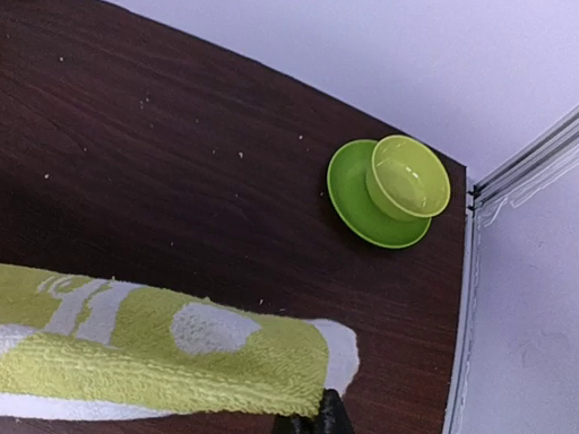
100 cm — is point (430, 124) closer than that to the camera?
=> yes
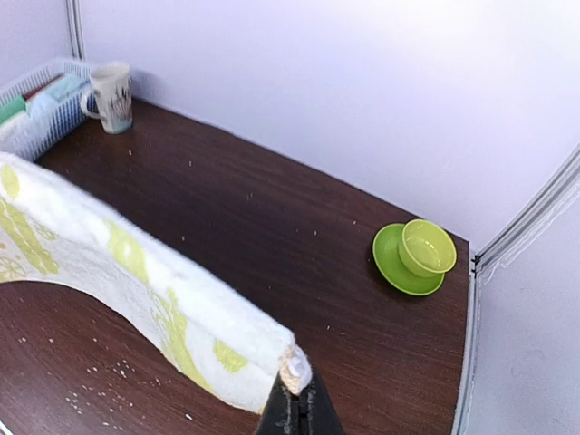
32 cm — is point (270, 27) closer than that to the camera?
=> no
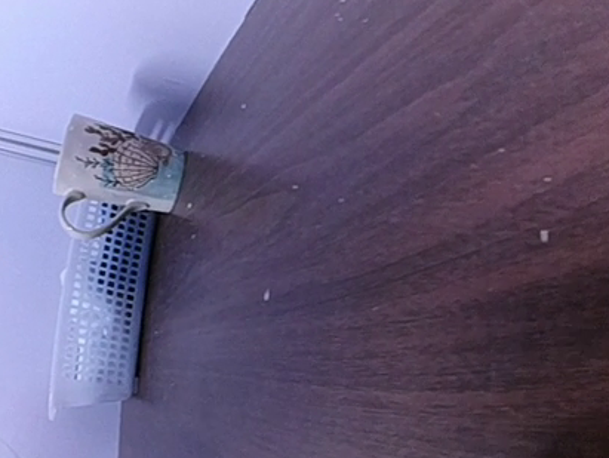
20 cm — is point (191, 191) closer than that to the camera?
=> no
